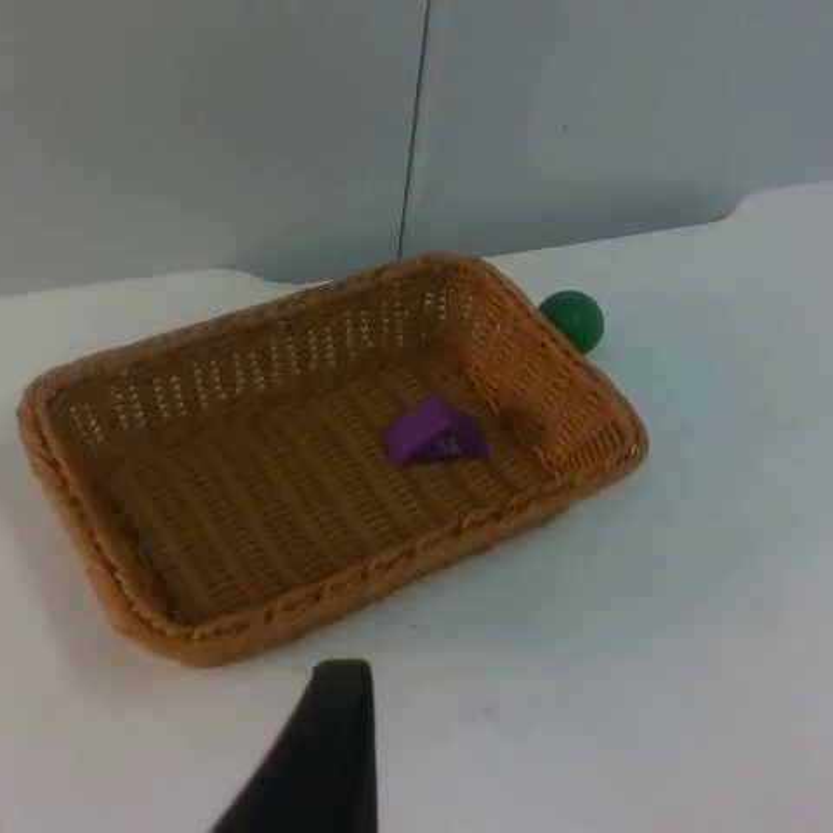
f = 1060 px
Looking at the purple triangular block @ (434, 432) and the basket @ (210, 464), which would measure shorter in length if you took a ruler to it?
A: the basket B: the purple triangular block
B
Which direction, right or left, gets the purple triangular block @ (434, 432) over to the basket @ (210, 464)?
A: right B: left
B
